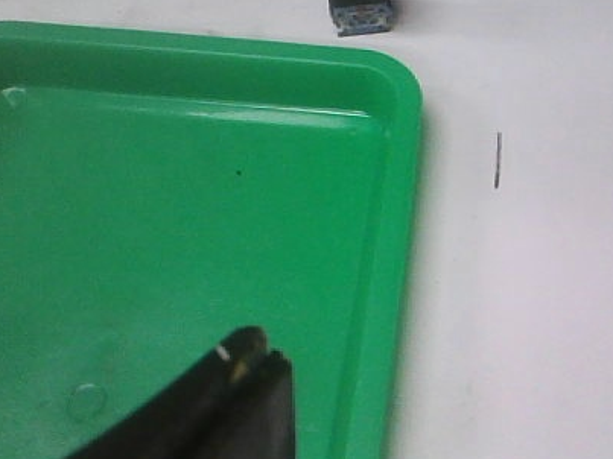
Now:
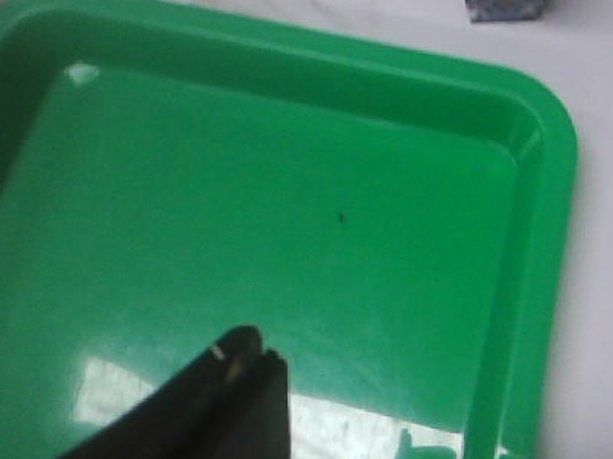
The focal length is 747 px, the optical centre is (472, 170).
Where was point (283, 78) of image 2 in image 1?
[185, 77]
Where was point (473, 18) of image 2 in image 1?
[340, 33]
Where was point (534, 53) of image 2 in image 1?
[390, 54]
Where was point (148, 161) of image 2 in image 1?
[71, 153]
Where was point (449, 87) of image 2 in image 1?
[319, 66]
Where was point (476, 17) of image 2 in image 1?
[342, 32]
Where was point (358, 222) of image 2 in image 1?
[253, 180]
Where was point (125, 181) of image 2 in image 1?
[52, 168]
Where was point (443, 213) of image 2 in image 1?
[324, 167]
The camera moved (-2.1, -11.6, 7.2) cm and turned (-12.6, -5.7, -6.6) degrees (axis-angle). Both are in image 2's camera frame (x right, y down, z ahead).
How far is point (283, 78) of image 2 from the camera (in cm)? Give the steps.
Same point in image 1: (185, 77)
Lens distortion: small
Without the rotation = (185, 77) rotated by (12.6, 5.7, 6.6) degrees = (276, -121)
Disparity in y = -121 − 78 = -199 px
Pixels from centre = -121 − 170 = -291 px
Depth = (focal length × move down − pixels from centre × move ahead) ÷ disparity = (747 × (-11.6) − (-291) × 7.2) ÷ (-199) = (-8665.2 − (-2095.2)) ÷ (-199) = -6570 ÷ (-199) = 33.0 cm
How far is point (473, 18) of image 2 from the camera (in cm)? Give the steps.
Same point in image 1: (340, 33)
Lens distortion: small
Without the rotation = (340, 33) rotated by (12.6, 5.7, 6.6) degrees = (437, -155)
Disparity in y = -155 − 18 = -173 px
Pixels from centre = -155 − 170 = -325 px
Depth = (focal length × move down − pixels from centre × move ahead) ÷ disparity = (747 × (-11.6) − (-325) × 7.2) ÷ (-173) = (-8665.2 − (-2340)) ÷ (-173) = -6325.2 ÷ (-173) = 36.6 cm
